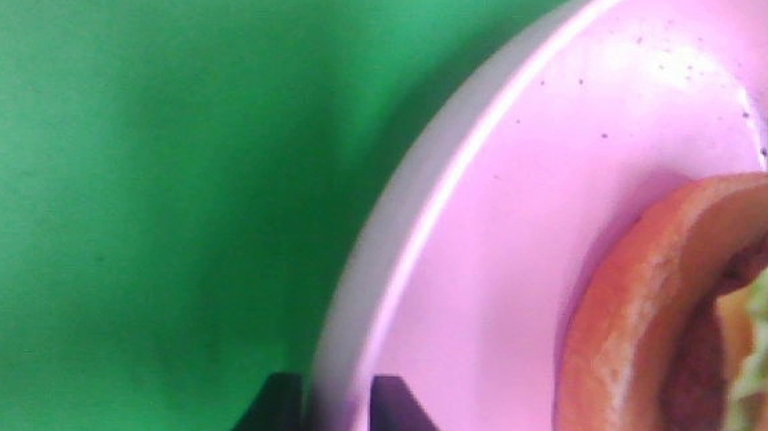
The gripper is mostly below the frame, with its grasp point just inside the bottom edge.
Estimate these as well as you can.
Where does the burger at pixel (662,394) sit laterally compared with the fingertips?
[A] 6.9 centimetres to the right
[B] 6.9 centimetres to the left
A

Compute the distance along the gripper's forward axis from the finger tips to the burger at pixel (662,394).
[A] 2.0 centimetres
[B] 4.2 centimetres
A

